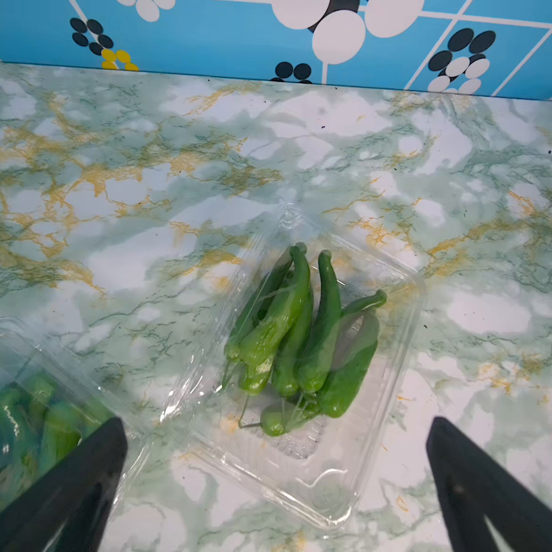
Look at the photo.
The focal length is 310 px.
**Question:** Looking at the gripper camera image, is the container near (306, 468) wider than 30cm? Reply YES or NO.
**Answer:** NO

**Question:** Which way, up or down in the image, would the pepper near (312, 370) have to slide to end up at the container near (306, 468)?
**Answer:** down

